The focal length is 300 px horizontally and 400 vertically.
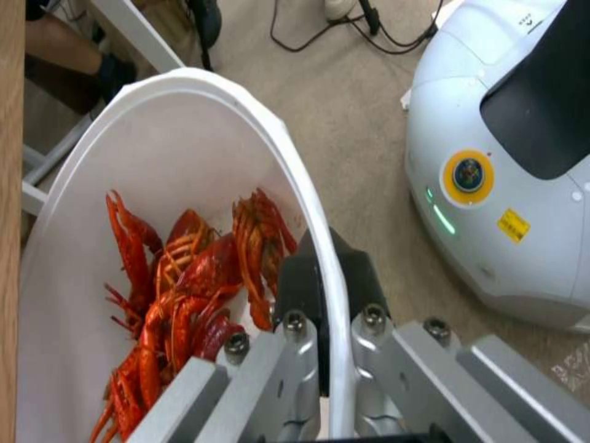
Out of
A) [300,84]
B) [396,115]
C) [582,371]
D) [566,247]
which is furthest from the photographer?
[300,84]

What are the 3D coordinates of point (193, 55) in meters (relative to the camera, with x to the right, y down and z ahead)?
(-0.458, -0.574, 1.366)

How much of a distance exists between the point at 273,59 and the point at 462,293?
91.2 centimetres

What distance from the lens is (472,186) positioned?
55.2cm

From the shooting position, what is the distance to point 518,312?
60.8cm

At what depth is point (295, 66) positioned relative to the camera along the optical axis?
1.131 m

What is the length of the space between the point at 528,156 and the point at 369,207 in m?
0.401

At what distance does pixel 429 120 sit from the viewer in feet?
2.057

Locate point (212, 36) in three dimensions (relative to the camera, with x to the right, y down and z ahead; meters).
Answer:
(-0.362, -0.624, 1.333)

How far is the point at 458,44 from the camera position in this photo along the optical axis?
0.634 meters

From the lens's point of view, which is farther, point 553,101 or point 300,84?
point 300,84

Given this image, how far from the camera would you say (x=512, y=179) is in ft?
1.735

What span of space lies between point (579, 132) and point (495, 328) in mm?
347

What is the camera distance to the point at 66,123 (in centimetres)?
167.0

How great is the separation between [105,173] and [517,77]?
0.693m

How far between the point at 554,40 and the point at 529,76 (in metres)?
0.052

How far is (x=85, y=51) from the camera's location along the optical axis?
3.977 feet

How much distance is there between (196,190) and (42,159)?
1.762 metres

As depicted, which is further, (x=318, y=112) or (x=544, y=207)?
(x=318, y=112)

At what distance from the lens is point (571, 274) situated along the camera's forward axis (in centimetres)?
48.8

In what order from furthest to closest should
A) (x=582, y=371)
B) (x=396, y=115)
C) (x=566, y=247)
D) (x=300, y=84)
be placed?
1. (x=300, y=84)
2. (x=396, y=115)
3. (x=582, y=371)
4. (x=566, y=247)

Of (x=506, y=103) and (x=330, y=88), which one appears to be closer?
(x=506, y=103)

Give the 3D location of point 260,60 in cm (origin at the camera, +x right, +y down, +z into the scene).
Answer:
(-13.3, -49.2, 120.9)
